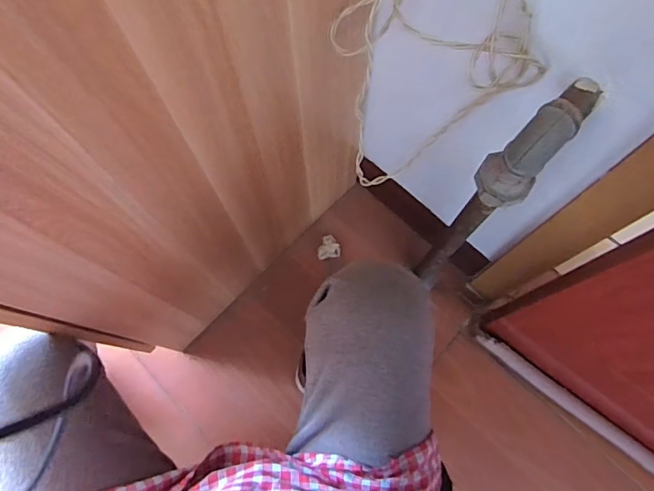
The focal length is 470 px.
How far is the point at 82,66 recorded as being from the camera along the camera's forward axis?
31.2cm

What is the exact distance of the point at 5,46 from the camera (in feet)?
0.870

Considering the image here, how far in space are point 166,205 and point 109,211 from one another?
74 millimetres

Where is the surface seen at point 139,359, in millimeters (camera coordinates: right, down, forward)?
(-371, 225, 920)

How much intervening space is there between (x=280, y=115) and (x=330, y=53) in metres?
0.094

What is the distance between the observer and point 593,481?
81.7cm

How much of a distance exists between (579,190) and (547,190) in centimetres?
5.0

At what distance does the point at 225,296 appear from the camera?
0.934m

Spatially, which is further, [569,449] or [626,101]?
[569,449]

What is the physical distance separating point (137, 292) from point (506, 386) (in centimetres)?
67.9

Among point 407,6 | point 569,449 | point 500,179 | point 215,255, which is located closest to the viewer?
point 500,179

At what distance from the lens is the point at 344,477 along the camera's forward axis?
484 mm

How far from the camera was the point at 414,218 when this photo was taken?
94.9 centimetres

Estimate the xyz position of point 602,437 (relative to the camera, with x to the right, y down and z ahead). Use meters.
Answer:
(0.486, 0.338, 0.819)

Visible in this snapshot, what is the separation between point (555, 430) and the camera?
2.789 ft

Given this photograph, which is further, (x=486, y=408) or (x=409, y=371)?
(x=486, y=408)

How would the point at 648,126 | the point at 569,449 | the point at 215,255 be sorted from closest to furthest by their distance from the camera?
the point at 648,126 → the point at 215,255 → the point at 569,449

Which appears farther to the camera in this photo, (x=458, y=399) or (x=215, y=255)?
(x=458, y=399)

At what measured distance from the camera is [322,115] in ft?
2.197

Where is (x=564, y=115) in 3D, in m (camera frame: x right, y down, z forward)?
(0.210, -0.115, 0.413)

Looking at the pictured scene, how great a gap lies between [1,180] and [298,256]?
68.5cm

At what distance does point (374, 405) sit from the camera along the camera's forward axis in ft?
1.559

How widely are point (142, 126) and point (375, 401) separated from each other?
1.118ft
